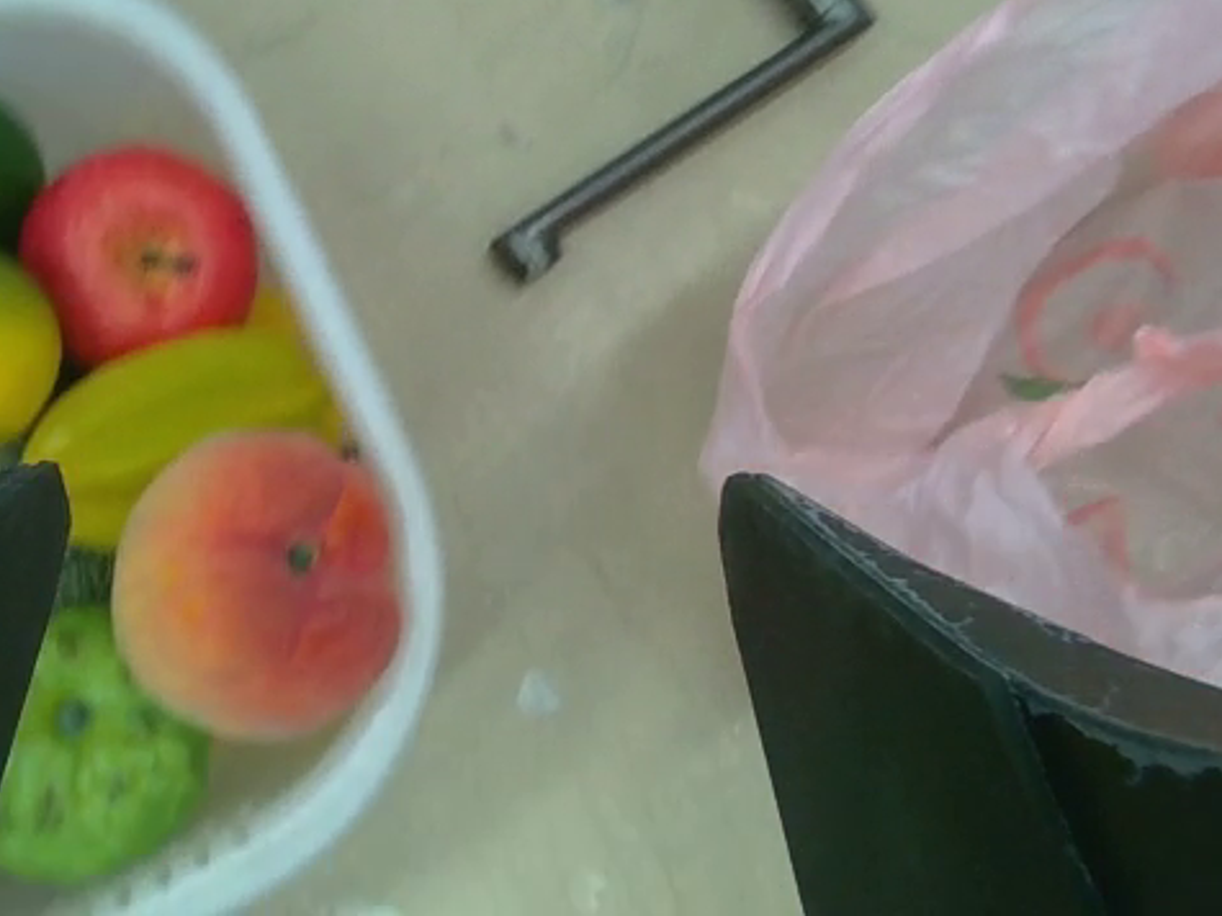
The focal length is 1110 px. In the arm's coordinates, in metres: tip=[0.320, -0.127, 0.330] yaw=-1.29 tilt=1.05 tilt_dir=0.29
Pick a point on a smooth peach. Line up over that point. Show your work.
Smooth peach: at (250, 580)
Going straight down, the gripper lands at: (425, 517)
Offset right in the picture ≈ -0.042 m
Offset up in the picture ≈ -0.016 m
Picture right, in the arm's axes = (cos(yaw), sin(yaw)) = (cos(-1.29), sin(-1.29)) = (0.277, -0.961)
Picture up, in the arm's axes = (-sin(yaw), cos(yaw)) = (0.961, 0.277)
Move = offset right × picture right + offset up × picture up = -0.042 × (0.277, -0.961) + (-0.016) × (0.961, 0.277) = (-0.027, 0.036) m
Target = tip + move = (0.320, -0.127) + (-0.027, 0.036) = (0.293, -0.091) m
Distance to move = √((-0.027)² + 0.036²) = 0.045 m
Already lined up (within 0.02 m)? 0.045 ≥ 0.02, so no
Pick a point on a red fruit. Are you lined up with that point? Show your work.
Red fruit: at (137, 232)
Going straight down, the gripper lands at: (425, 517)
Offset right in the picture ≈ -0.091 m
Offset up in the picture ≈ 0.086 m
Picture right, in the arm's axes = (cos(yaw), sin(yaw)) = (cos(-1.29), sin(-1.29)) = (0.277, -0.961)
Picture up, in the arm's axes = (-sin(yaw), cos(yaw)) = (0.961, 0.277)
Move = offset right × picture right + offset up × picture up = -0.091 × (0.277, -0.961) + 0.086 × (0.961, 0.277) = (0.057, 0.111) m
Target = tip + move = (0.320, -0.127) + (0.057, 0.111) = (0.377, -0.016) m
Distance to move = √(0.057² + 0.111²) = 0.125 m
Lined up (within 0.02 m)? 0.125 ≥ 0.02, so no
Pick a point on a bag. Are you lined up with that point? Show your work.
Bag: at (1212, 99)
Going straight down, the gripper lands at: (425, 517)
Offset right in the picture ≈ 0.198 m
Offset up in the picture ≈ 0.101 m
Picture right, in the arm's axes = (cos(yaw), sin(yaw)) = (cos(-1.29), sin(-1.29)) = (0.277, -0.961)
Picture up, in the arm's axes = (-sin(yaw), cos(yaw)) = (0.961, 0.277)
Move = offset right × picture right + offset up × picture up = 0.198 × (0.277, -0.961) + 0.101 × (0.961, 0.277) = (0.152, -0.162) m
Target = tip + move = (0.320, -0.127) + (0.152, -0.162) = (0.472, -0.289) m
Distance to move = √(0.152² + (-0.162)²) = 0.222 m
Lined up (within 0.02 m)? 0.222 ≥ 0.02, so no
